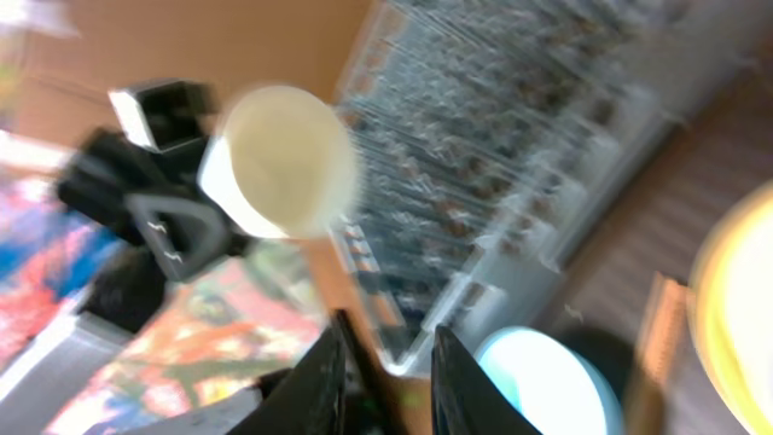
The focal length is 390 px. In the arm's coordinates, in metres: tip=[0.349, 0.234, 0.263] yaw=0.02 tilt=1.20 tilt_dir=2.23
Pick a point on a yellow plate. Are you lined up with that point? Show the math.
Yellow plate: at (715, 348)
Going straight down, the gripper lands at: (761, 379)
Offset right in the image ≈ -0.016 m
Offset up in the image ≈ 0.017 m
Image right, in the arm's axes = (cos(yaw), sin(yaw)) = (cos(0.02), sin(0.02)) = (1.000, 0.020)
Image up, in the arm's axes = (-sin(yaw), cos(yaw)) = (-0.020, 1.000)
Move = offset right * image right + offset up * image up = -0.016 * (1.000, 0.020) + 0.017 * (-0.020, 1.000) = (-0.016, 0.017) m
Target = tip + move = (0.349, 0.234) + (-0.016, 0.017) = (0.333, 0.251) m
Distance to move = sqrt((-0.016)^2 + 0.017^2) = 0.023 m
Lined up (within 0.02 m)? 0.023 >= 0.02, so no
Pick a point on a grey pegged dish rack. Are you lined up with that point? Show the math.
Grey pegged dish rack: at (509, 112)
Going straight down, the gripper lands at: (761, 379)
Offset right in the image ≈ -0.140 m
Offset up in the image ≈ 0.285 m
Image right, in the arm's axes = (cos(yaw), sin(yaw)) = (cos(0.02), sin(0.02)) = (1.000, 0.020)
Image up, in the arm's axes = (-sin(yaw), cos(yaw)) = (-0.020, 1.000)
Move = offset right * image right + offset up * image up = -0.140 * (1.000, 0.020) + 0.285 * (-0.020, 1.000) = (-0.146, 0.282) m
Target = tip + move = (0.349, 0.234) + (-0.146, 0.282) = (0.203, 0.516) m
Distance to move = sqrt((-0.146)^2 + 0.282^2) = 0.318 m
Lined up (within 0.02 m)? 0.318 >= 0.02, so no
